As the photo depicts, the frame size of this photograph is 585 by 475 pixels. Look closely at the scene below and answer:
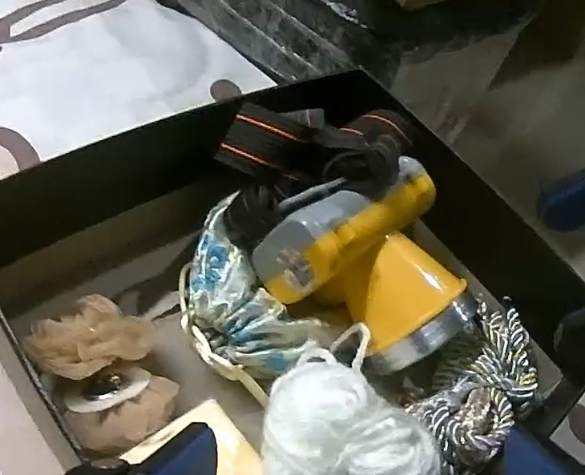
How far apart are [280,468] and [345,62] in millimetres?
231

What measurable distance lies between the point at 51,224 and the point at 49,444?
81 millimetres

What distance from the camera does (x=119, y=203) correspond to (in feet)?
0.772

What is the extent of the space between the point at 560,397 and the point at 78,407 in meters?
0.184

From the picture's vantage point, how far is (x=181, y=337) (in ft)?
0.780

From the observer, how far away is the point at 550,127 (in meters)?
0.747

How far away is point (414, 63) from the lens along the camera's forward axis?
33.9 centimetres

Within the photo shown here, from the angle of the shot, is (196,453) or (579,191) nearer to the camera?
(196,453)

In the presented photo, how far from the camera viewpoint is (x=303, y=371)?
0.620 feet

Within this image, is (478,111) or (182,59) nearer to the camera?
(182,59)

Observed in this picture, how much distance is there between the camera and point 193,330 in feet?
0.722

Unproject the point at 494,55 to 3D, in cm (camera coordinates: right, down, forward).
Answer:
(15.3, -14.4, 43.0)

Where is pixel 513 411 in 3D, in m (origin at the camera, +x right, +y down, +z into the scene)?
(0.084, 0.066, 0.209)

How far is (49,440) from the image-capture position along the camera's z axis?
0.606 feet

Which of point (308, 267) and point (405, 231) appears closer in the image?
point (308, 267)

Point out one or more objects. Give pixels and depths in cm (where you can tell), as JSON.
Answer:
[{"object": "braided cord", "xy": [475, 400]}, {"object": "yellow torch", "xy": [371, 256], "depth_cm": 22.0}, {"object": "white yarn ball", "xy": [343, 444], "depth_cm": 17.3}]

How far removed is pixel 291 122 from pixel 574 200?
0.102m

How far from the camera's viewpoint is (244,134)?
0.710 ft
